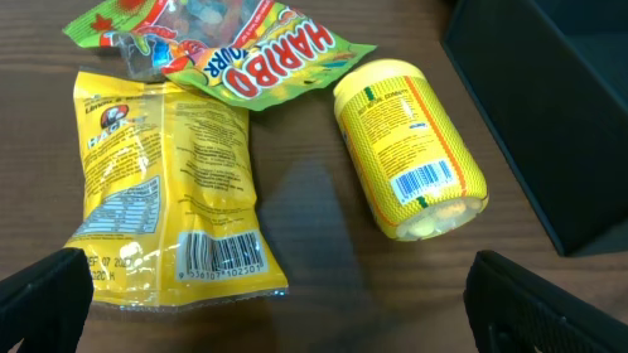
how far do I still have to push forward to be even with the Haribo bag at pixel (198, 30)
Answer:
22.7 cm.
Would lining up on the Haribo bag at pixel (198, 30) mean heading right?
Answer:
No.
